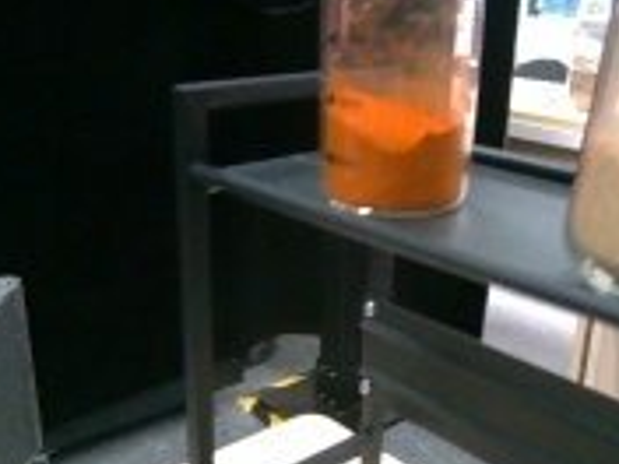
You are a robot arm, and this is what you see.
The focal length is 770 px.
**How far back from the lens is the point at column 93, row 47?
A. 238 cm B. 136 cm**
B

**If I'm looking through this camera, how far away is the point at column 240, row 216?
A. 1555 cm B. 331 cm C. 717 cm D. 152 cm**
D

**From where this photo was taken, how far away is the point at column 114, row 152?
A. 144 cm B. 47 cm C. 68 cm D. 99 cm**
A

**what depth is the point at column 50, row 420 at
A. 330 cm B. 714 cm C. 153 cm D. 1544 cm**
C

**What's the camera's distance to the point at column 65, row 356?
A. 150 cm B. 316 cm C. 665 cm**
A

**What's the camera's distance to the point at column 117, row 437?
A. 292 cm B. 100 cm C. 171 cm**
C

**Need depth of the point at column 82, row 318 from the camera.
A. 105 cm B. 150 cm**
B

